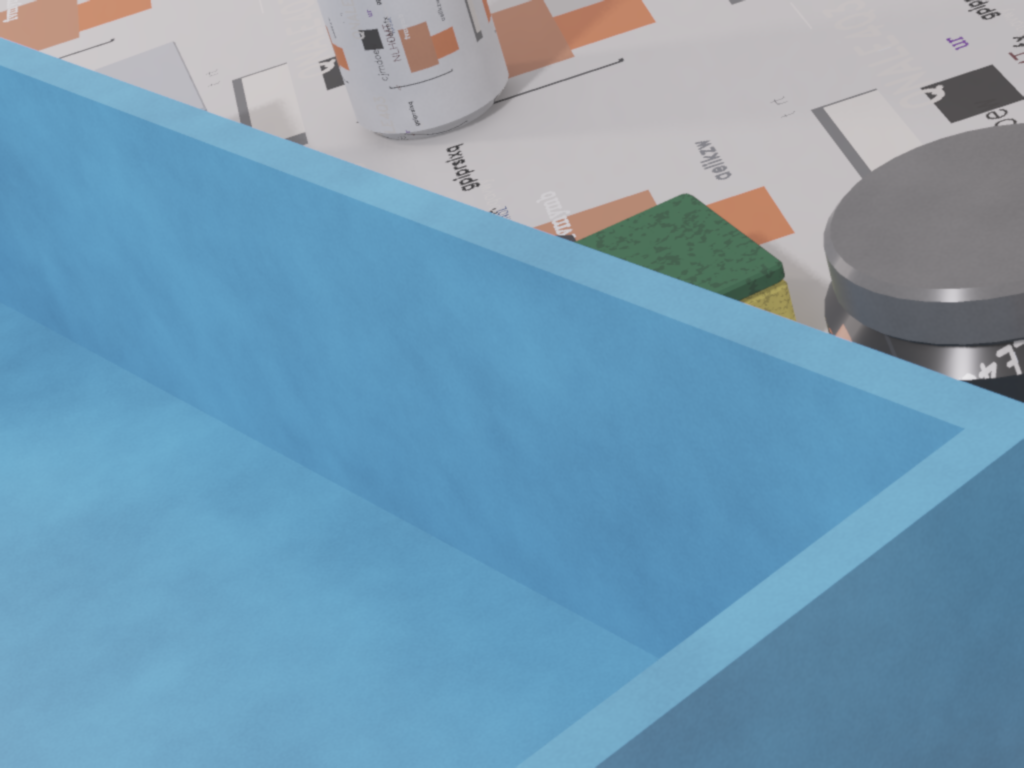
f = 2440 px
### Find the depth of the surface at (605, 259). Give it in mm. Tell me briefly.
It's roughly 558 mm from the lens.

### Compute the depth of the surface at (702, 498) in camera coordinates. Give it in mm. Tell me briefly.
Close to 559 mm.

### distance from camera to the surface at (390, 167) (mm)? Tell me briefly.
About 920 mm from the camera.

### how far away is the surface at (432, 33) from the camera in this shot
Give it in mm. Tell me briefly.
Roughly 907 mm.

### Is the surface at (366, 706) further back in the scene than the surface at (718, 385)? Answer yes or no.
yes

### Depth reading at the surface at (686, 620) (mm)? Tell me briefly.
Estimated at 598 mm.

